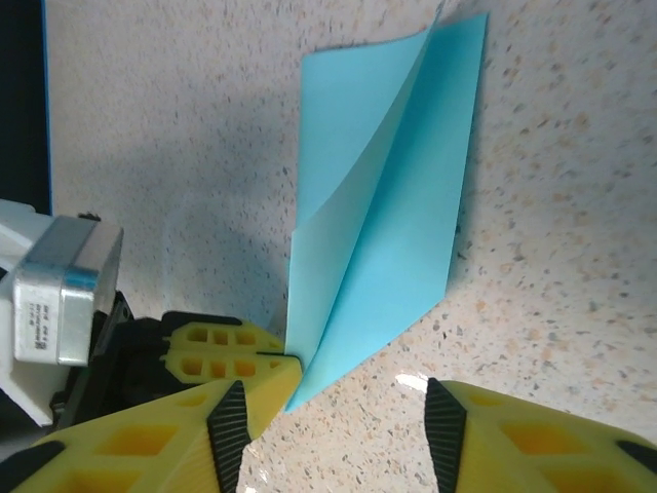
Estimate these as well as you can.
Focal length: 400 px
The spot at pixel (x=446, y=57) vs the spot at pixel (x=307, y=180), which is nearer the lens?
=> The spot at pixel (x=446, y=57).
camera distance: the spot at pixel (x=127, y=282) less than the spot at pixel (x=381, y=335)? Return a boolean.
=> False
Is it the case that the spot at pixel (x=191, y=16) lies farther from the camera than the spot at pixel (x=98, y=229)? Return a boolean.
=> True
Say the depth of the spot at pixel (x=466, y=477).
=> 6.8 centimetres.
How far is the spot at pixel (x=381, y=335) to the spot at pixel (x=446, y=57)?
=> 11.6 centimetres.
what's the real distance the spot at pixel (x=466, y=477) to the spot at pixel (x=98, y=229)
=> 14.5 centimetres.
